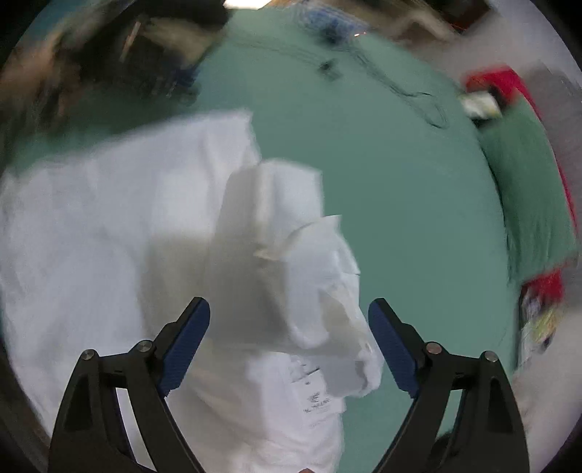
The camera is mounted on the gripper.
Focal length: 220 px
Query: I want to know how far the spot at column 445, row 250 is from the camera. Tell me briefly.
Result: From the viewpoint of this photo, the spot at column 445, row 250 is 13.6 inches away.
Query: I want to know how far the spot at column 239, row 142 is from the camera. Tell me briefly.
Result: From the viewpoint of this photo, the spot at column 239, row 142 is 9.1 inches away.
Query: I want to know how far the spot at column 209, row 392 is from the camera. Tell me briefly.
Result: From the viewpoint of this photo, the spot at column 209, row 392 is 6.9 inches away.
